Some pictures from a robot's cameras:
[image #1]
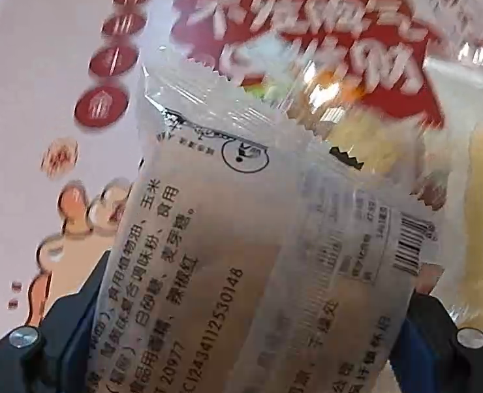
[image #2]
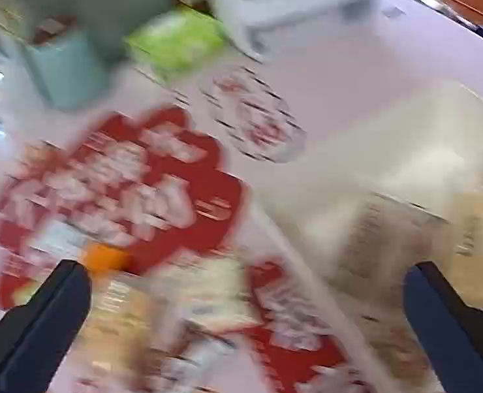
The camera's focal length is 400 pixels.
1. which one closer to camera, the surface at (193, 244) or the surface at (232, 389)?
The surface at (232, 389).
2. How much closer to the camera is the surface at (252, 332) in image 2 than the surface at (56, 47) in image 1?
8.1 cm.
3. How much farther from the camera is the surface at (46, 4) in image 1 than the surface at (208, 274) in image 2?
10.9 cm.
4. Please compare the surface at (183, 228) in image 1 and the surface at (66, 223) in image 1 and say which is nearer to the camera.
The surface at (183, 228) in image 1.
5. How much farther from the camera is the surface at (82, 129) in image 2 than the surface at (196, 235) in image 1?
46.6 cm.
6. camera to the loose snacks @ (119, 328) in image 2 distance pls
31.1 cm.
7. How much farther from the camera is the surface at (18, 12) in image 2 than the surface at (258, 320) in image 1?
45.8 cm.
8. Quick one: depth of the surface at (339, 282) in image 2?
29.4 cm.
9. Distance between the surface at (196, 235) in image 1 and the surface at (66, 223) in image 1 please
23.7 cm.
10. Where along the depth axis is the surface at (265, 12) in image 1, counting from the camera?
42.0 cm.
